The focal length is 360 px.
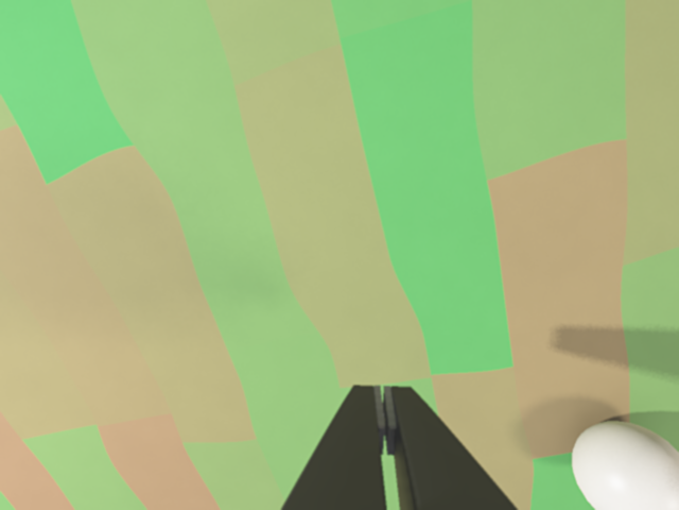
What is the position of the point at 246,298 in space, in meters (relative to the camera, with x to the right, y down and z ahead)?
(-0.039, 0.018, 0.149)

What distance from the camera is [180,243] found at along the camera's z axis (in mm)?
142

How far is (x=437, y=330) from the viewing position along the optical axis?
0.493 feet

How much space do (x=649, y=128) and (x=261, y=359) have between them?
0.556 feet

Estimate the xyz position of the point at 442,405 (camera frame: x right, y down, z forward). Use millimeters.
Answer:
(47, 69, 163)

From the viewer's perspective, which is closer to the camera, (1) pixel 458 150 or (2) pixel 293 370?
(1) pixel 458 150

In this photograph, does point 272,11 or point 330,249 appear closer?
point 272,11

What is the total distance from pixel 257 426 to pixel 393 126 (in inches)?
5.85

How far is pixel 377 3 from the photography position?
0.111 m

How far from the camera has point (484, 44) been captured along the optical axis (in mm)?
113

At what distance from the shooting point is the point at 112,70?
0.121 metres

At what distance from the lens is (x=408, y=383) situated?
16.0cm

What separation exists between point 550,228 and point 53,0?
18.6 cm

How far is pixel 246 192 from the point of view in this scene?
0.134m

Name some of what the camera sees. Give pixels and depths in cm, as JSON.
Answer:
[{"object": "ball", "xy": [626, 468], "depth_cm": 13.4}]

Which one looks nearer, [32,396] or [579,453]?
[579,453]

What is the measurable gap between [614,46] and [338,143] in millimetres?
91

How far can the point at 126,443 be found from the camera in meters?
0.182
